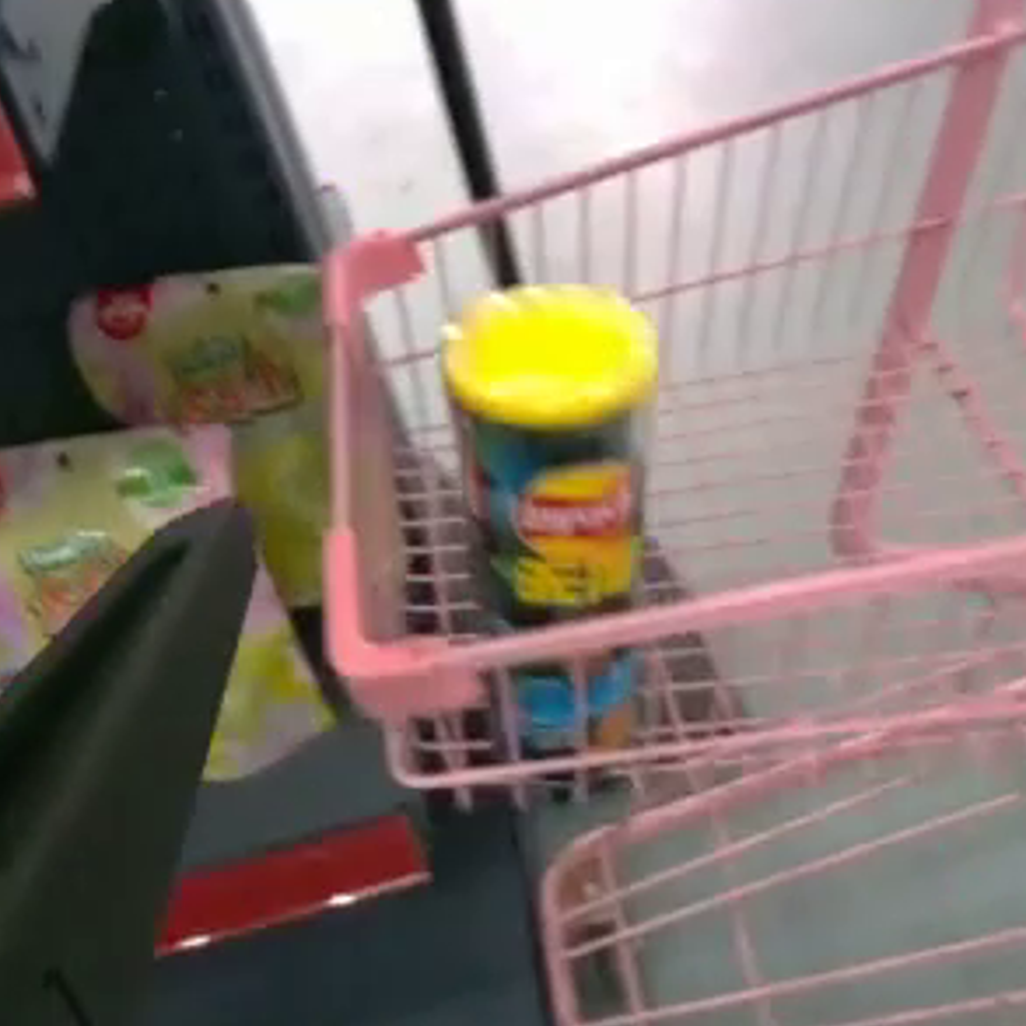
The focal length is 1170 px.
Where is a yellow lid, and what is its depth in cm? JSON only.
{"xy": [551, 344], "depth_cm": 37.4}
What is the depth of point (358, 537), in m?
0.471
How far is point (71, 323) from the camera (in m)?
0.681
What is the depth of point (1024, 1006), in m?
0.969
